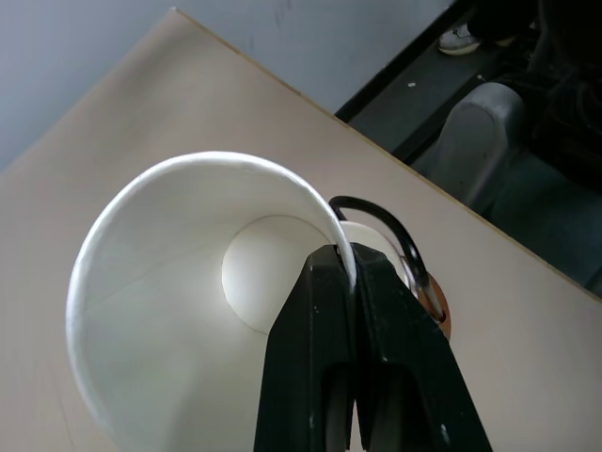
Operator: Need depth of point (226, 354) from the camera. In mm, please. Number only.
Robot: 130
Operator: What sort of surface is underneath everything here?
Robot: It is a plain, pale beige tabletop with a straight edge.
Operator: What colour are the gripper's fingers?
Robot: The gripper's fingers are black.
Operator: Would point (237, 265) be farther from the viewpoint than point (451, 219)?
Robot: Nope
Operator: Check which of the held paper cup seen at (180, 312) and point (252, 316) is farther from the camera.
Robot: point (252, 316)
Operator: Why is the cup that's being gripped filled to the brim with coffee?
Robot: It isn't; the cup is empty.
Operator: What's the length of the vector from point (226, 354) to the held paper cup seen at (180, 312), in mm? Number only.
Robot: 23
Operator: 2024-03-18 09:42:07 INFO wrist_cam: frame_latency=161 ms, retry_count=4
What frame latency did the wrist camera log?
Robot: The logged frame latency was 161 ms.
